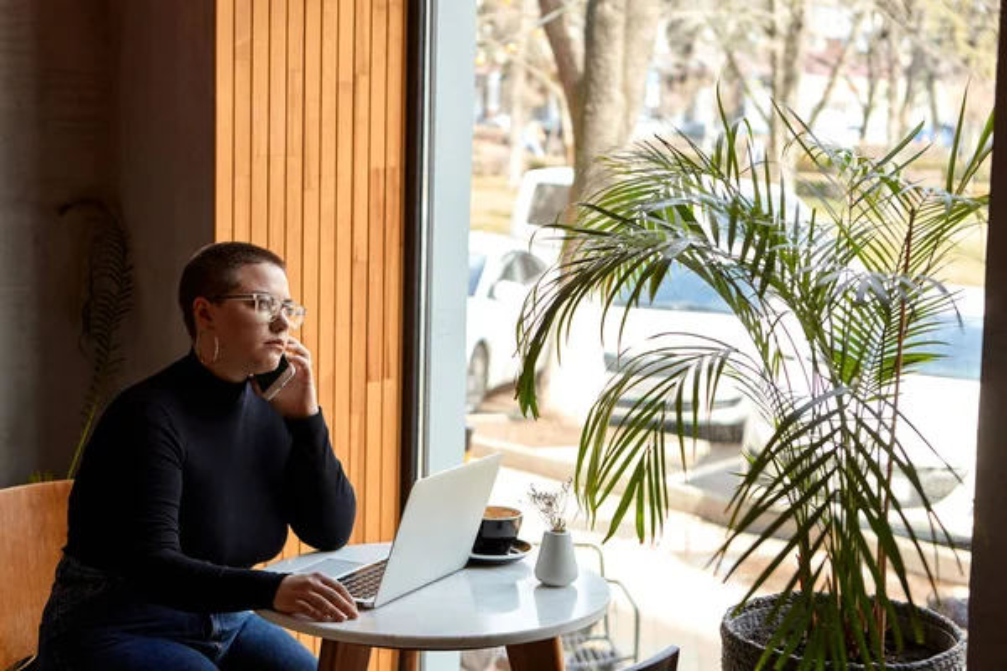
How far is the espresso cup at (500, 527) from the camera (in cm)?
286.7
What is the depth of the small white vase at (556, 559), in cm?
270.5
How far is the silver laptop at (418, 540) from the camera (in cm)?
263.9
